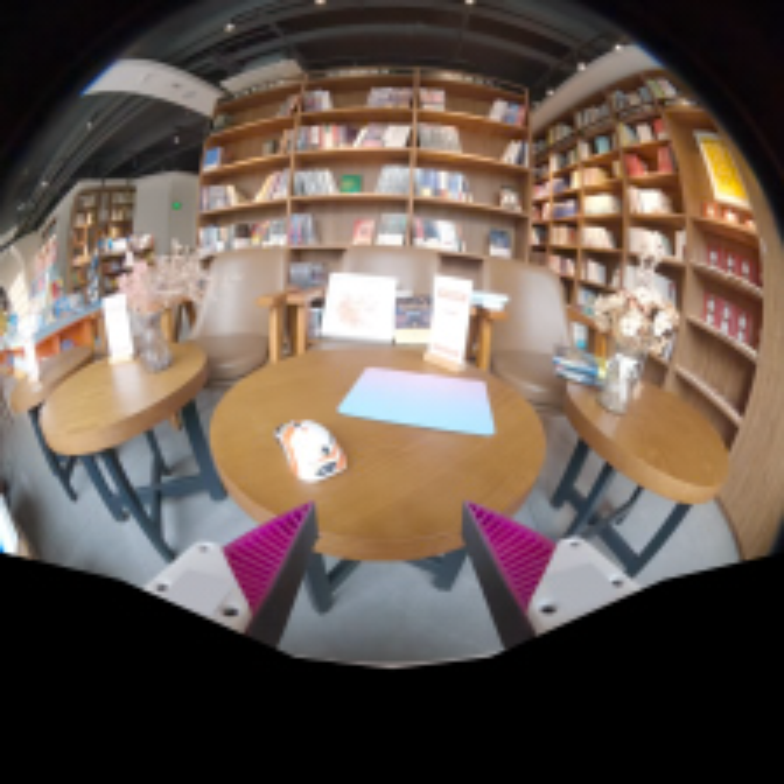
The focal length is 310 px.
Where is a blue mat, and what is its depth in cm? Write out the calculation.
Location: (418, 404)
Opposite edges: (352, 391), (488, 408)
Apparent size = √((488 − 352)² + (408 − 391)²) = 137 px
Physical size ≈ 25.6 cm
Distance from the camera = focal length × physical size ÷ apparent size = 310 × 25.6 ÷ 137 = 57.9 cm
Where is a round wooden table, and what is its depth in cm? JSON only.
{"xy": [379, 474], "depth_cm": 38.1}
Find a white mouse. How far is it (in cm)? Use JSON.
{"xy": [313, 449], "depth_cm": 36.1}
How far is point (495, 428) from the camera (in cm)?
49.2
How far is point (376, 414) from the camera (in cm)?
50.7
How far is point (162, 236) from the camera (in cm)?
415.3
